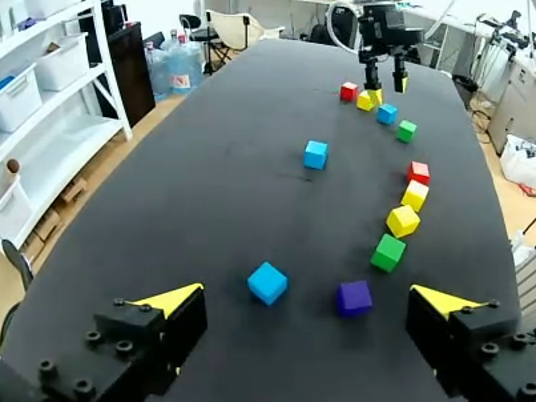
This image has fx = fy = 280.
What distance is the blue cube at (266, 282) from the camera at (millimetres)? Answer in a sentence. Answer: The distance from the camera to the blue cube at (266, 282) is 279 millimetres.
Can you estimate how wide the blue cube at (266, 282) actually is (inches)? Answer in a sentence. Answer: The true width of the blue cube at (266, 282) is 1.5 inches.
